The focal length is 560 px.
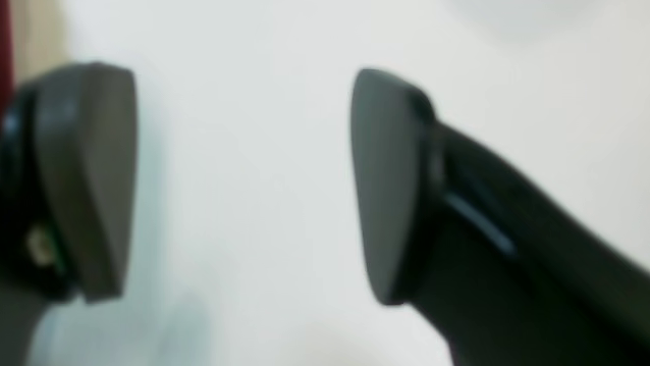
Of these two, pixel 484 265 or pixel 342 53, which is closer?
pixel 484 265

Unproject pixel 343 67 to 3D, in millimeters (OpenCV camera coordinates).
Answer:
(6, -42, 206)

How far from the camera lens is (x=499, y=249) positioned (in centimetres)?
7.3

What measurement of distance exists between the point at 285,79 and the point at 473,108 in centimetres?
7.0

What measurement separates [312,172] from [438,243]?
11.3 centimetres

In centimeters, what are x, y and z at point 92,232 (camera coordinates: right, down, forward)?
(-3.6, 0.8, 8.2)

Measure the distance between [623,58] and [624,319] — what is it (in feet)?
0.67

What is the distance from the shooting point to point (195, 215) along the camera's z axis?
18.3cm

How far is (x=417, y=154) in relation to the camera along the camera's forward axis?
8.3cm

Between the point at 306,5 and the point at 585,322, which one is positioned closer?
the point at 585,322

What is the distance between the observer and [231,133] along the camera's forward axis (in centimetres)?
19.1

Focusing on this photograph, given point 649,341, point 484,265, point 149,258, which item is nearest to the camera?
point 649,341

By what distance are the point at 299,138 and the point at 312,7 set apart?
0.05 meters

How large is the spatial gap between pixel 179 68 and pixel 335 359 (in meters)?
0.11

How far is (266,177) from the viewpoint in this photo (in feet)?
0.63

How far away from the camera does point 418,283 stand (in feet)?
0.30

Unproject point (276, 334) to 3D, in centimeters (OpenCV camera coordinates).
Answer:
(-1.6, 4.9, 18.4)

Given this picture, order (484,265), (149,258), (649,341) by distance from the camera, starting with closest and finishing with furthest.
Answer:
1. (649,341)
2. (484,265)
3. (149,258)

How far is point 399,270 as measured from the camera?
0.09 metres

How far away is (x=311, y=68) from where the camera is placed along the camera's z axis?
7.97 inches

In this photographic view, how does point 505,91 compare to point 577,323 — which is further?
point 505,91

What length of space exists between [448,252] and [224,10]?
0.15 meters

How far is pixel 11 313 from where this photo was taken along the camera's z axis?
77 millimetres
